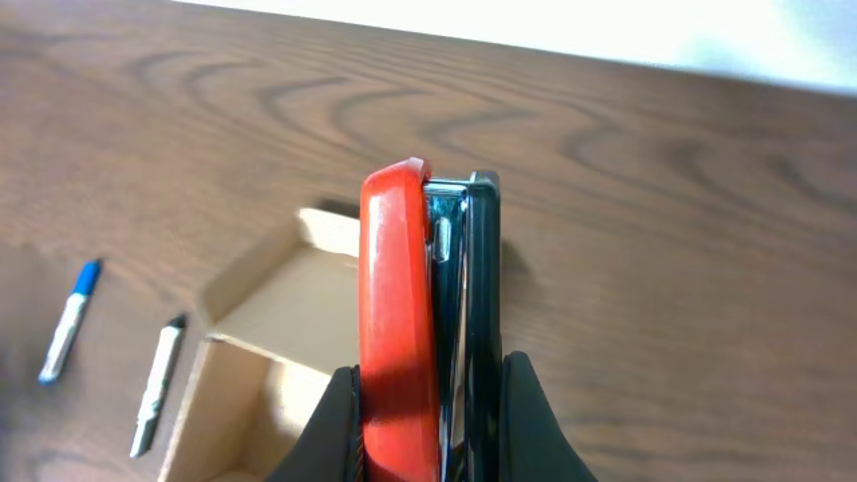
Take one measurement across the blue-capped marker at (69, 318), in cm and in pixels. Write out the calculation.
Real span: about 14.8 cm
Opposite edges: (45, 383), (93, 260)
Apparent span = sqrt((93 - 45)^2 + (383 - 260)^2) = 132 px
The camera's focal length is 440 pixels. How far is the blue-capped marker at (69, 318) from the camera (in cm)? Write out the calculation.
Depth = focal length * real span / apparent span = 440 * 14.8 / 132 = 49.3 cm
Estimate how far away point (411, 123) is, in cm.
44.5
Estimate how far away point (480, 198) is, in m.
0.073
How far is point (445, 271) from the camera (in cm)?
7.5
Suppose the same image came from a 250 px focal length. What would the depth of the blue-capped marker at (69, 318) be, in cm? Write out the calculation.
Depth = focal length * real span / apparent span = 250 * 14.8 / 132 = 28.0 cm
